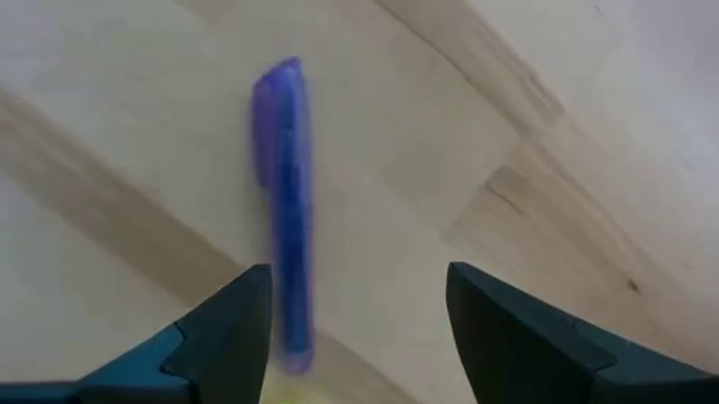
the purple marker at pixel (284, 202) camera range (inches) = 5
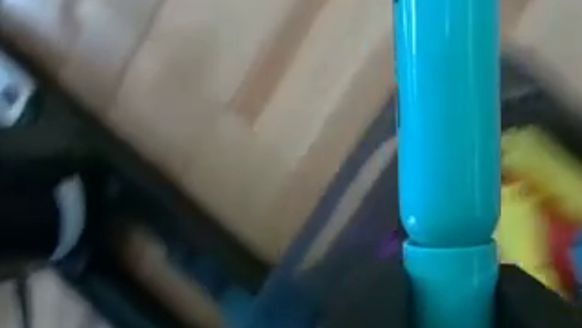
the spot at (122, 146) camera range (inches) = 12
